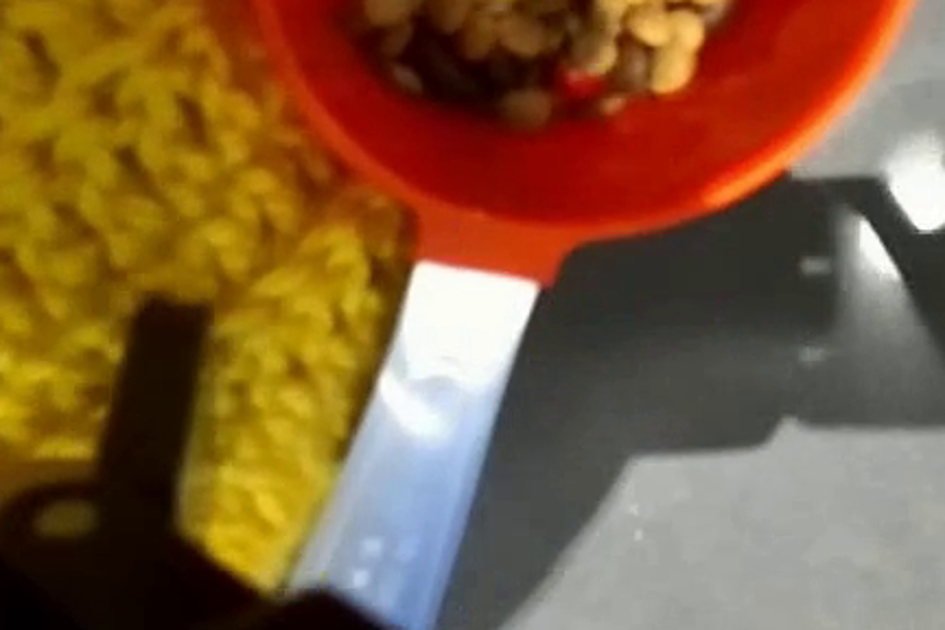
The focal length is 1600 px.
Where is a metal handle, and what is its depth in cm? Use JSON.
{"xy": [379, 556], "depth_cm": 17.0}
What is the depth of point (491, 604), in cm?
19.7
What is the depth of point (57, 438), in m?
0.152
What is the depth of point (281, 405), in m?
0.159
